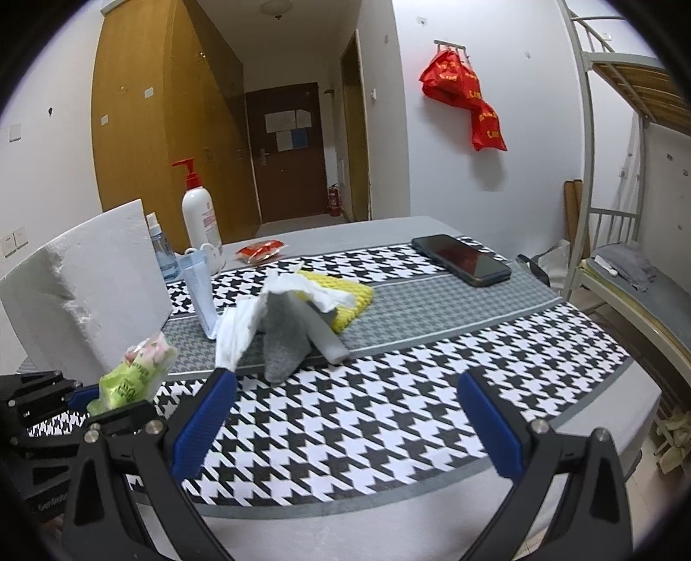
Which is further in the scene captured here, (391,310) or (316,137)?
(316,137)

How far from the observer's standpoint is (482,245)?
0.413 metres

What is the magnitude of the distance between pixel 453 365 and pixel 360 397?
0.265 feet

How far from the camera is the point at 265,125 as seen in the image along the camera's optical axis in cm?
306.3

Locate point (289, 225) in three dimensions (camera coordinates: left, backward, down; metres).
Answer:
(0.766, -3.458, -0.921)

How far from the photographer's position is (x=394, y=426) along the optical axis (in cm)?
15.8

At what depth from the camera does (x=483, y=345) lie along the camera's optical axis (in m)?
0.213

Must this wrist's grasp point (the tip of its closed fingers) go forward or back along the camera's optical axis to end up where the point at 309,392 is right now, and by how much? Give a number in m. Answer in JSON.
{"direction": "forward", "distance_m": 0.061}

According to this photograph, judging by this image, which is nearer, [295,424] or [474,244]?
[295,424]

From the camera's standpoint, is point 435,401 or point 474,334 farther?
point 474,334

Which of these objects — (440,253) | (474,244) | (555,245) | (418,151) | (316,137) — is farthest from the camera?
(316,137)

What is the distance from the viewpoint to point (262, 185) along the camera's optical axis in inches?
137.40

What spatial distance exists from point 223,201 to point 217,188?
181 millimetres

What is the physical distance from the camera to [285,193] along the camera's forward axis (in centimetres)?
362.2

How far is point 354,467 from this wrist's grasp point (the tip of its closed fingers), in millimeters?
68

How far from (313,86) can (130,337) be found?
4002 mm

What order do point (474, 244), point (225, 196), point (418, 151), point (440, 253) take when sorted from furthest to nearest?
point (225, 196) > point (418, 151) > point (474, 244) > point (440, 253)

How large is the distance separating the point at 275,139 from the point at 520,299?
12.636 feet

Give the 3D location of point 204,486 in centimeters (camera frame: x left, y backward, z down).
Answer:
(9.1, -11.8, 12.4)

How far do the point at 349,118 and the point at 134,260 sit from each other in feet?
8.992

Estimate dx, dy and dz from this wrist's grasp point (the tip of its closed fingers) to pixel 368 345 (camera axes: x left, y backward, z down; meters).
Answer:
(-0.019, -0.103, 0.009)

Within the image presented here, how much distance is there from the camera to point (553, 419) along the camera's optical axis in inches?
5.19

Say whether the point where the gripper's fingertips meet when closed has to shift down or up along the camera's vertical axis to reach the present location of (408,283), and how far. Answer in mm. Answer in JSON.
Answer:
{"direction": "up", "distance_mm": 49}

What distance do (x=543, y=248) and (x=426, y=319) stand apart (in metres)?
2.000

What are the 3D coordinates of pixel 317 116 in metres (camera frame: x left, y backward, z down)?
(0.402, -3.125, -2.505)

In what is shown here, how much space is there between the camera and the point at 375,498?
0.378ft

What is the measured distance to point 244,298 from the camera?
32.5 cm
